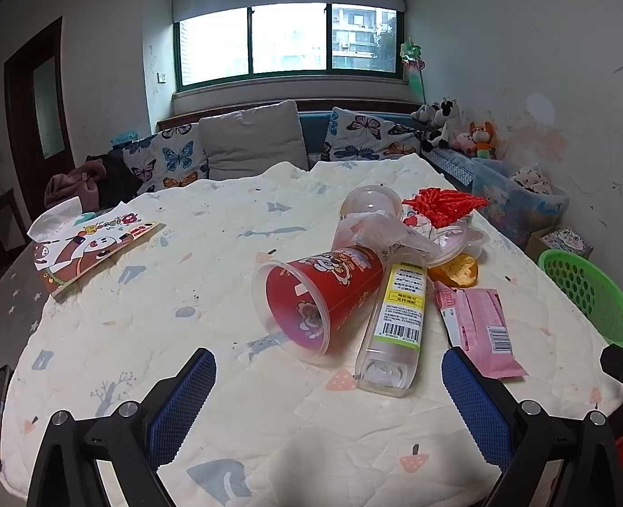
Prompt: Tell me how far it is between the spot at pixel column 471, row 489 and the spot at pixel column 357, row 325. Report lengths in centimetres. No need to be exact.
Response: Approximately 19 centimetres.

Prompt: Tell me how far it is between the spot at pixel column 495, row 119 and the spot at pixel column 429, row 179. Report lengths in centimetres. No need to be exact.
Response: Approximately 112 centimetres.

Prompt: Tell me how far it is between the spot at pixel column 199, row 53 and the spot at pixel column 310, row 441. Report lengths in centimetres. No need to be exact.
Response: Approximately 281 centimetres.

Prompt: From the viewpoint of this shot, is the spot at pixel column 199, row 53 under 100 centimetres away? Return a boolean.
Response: false

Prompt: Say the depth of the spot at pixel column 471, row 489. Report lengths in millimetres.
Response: Its depth is about 121 millimetres.

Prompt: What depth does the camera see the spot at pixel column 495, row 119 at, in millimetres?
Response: It's about 1200 millimetres away.

